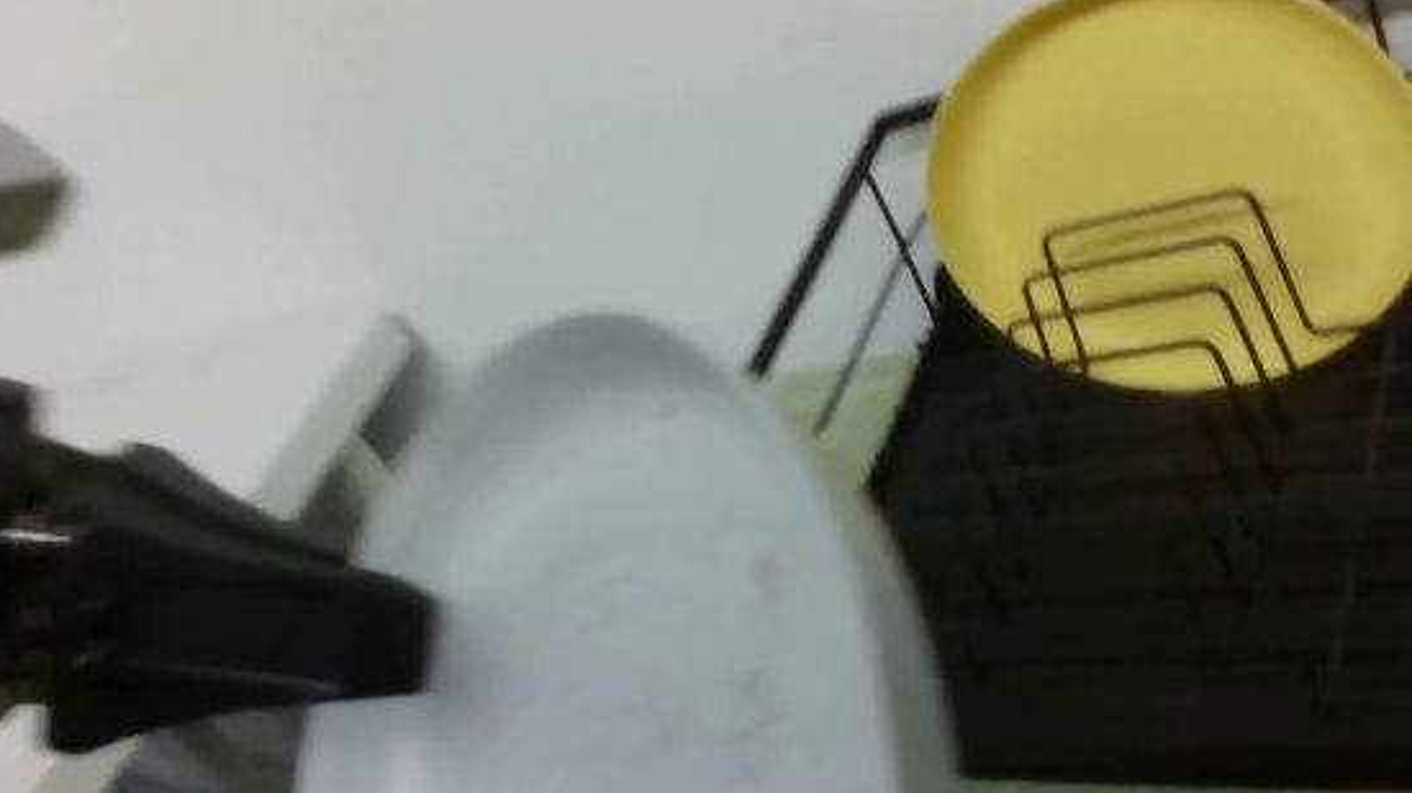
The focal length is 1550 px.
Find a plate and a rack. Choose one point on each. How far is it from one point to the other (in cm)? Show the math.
Plate: pixel (1151, 88), depth ≈ 58.3 cm
Rack: pixel (1164, 581), depth ≈ 57.2 cm
Difference in the image plane ≈ 18.3 cm
Depth difference = 58.3 - 57.2 = 1.1 cm
Straight-line distance = √(difference in the image plane² + depth difference²) = √(18.3² + 1.1²) = 18.3 cm
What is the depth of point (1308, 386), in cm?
60.9
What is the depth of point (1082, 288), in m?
0.64
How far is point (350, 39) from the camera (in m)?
0.83
